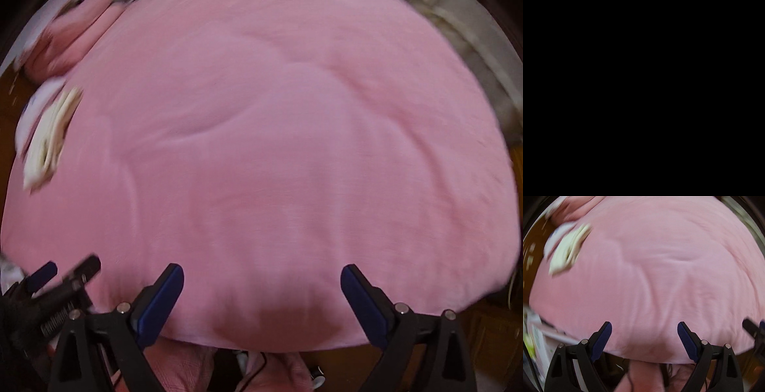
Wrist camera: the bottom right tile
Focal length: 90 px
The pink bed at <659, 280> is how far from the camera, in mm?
Around 208 millimetres.

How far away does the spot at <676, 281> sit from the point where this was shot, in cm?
Close to 20.1 centimetres.

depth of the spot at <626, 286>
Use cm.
Approximately 22.1 centimetres.

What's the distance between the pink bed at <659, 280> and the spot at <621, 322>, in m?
I'd say 0.130 metres.

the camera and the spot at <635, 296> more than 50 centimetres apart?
No

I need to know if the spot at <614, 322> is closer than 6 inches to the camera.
No

